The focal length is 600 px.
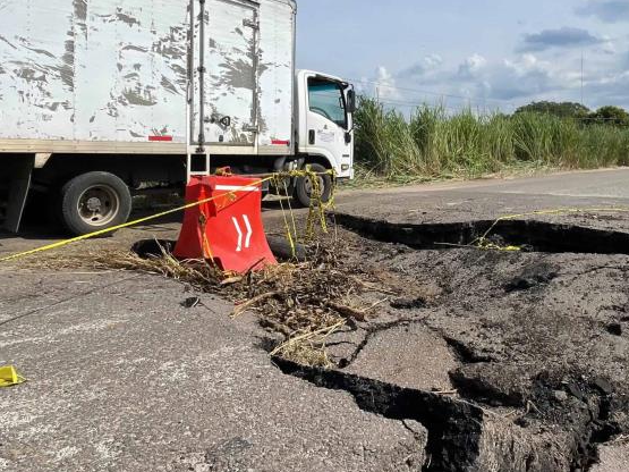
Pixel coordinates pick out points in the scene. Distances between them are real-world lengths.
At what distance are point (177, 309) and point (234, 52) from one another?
4.80 meters

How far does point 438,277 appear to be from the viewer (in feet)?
13.9

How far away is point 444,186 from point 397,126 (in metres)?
3.04

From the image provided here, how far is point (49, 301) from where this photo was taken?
375 centimetres

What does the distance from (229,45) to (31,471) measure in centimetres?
630

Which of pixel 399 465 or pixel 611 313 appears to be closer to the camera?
pixel 399 465

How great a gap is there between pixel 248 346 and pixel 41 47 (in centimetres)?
454

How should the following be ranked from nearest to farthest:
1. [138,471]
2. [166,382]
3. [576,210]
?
[138,471]
[166,382]
[576,210]

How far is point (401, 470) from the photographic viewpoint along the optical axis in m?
1.87

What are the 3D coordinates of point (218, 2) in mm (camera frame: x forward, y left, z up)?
(7233, 1156, 2853)

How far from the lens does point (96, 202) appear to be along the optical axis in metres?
6.80

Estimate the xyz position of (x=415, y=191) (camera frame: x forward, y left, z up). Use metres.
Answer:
(10.88, -1.88, 0.84)

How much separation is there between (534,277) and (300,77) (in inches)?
224

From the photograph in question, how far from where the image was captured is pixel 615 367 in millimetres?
2496

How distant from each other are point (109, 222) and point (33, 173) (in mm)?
903

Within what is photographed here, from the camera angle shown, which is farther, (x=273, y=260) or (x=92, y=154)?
(x=92, y=154)

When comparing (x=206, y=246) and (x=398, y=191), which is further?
(x=398, y=191)

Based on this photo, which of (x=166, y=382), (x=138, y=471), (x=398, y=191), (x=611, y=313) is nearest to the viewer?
(x=138, y=471)

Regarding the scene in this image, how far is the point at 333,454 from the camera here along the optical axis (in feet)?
6.33

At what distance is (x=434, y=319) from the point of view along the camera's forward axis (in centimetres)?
332

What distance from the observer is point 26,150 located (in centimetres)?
606

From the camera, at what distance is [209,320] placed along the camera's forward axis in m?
3.32

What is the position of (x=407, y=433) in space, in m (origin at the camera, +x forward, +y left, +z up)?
(2.05, -0.32, -0.64)
